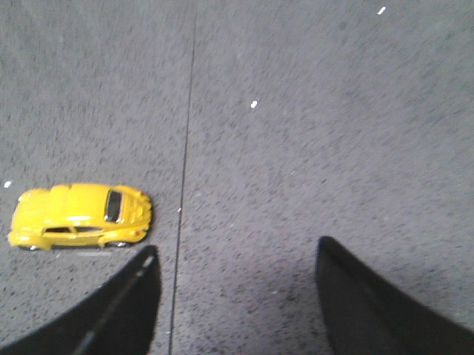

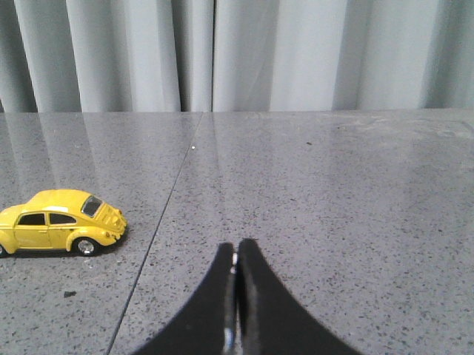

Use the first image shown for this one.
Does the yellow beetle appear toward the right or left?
Left

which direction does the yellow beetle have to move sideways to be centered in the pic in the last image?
Right

